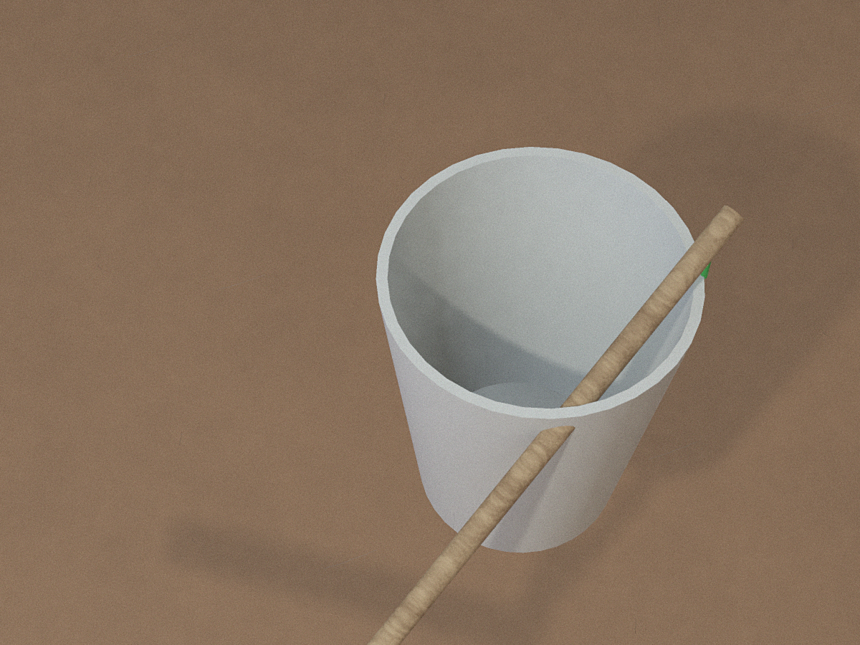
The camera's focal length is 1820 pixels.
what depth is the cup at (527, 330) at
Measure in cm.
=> 55.9 centimeters
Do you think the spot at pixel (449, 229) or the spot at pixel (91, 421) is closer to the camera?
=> The spot at pixel (449, 229)
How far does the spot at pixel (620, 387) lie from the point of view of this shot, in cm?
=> 54.7 centimeters
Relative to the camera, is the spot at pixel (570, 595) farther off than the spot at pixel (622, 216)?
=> Yes
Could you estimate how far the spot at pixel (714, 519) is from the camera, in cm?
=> 91.3 centimeters
